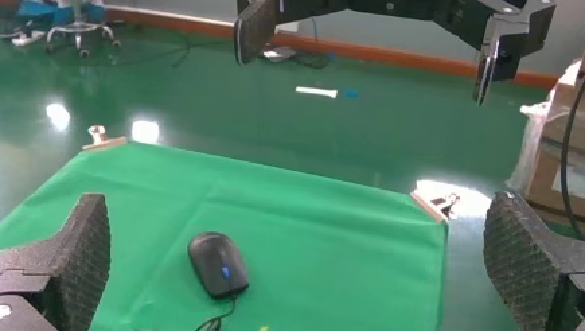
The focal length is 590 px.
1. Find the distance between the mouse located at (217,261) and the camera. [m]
The range from the camera to the mouse located at (217,261) is 0.743 m.
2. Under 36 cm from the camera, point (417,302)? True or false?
false
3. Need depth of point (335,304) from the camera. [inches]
In camera coordinates, point (335,304) has a depth of 29.0 in.
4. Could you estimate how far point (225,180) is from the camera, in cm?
Along the camera's viewing axis, point (225,180) is 95.1 cm out.
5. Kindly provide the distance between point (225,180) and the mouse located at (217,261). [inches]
A straight line from point (225,180) to the mouse located at (217,261) would be 9.1 in long.
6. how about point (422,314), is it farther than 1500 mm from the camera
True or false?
false
